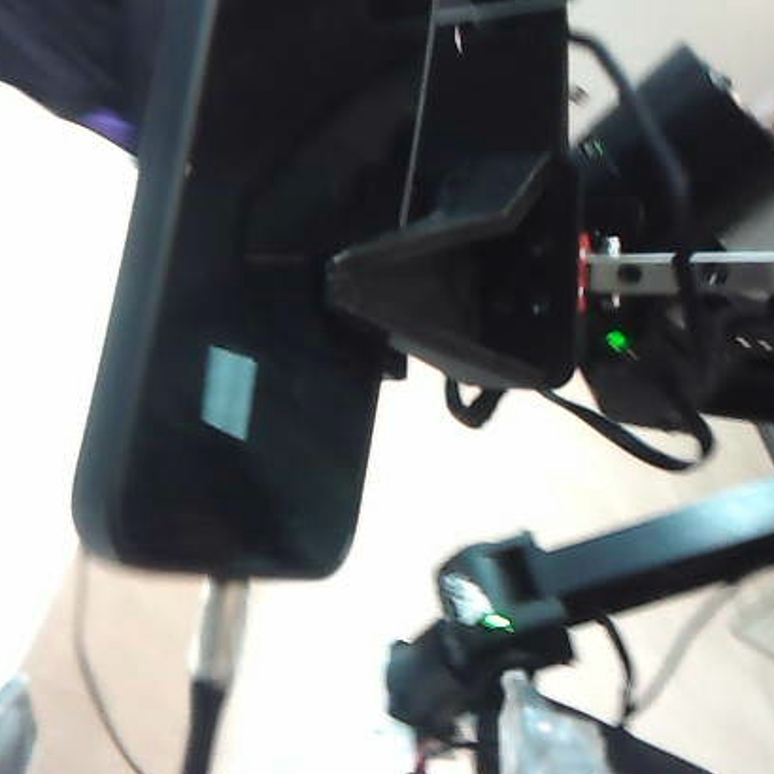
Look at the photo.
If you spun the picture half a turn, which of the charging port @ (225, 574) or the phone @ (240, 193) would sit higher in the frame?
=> the charging port
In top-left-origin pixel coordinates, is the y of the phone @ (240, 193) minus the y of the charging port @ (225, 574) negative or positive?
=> negative
